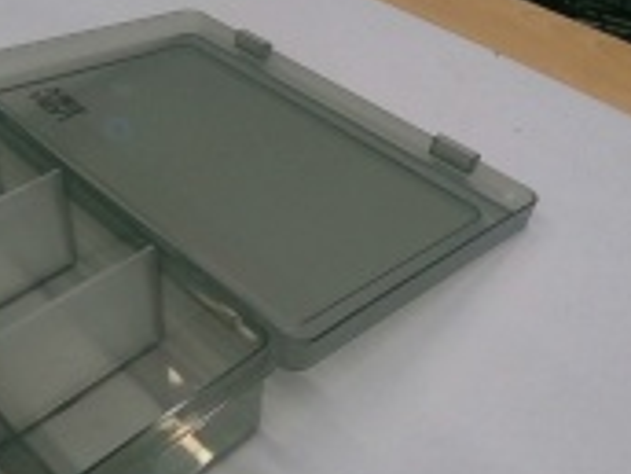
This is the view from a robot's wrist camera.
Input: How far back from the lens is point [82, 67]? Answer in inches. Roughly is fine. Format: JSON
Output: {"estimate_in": 14}
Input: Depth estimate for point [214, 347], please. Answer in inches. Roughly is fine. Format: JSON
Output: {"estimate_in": 9}
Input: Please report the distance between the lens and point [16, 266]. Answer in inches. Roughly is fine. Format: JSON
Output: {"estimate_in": 10}
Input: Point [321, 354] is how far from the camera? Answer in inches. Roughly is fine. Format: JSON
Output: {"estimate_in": 9}
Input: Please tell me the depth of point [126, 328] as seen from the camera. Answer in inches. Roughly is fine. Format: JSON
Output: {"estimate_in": 9}
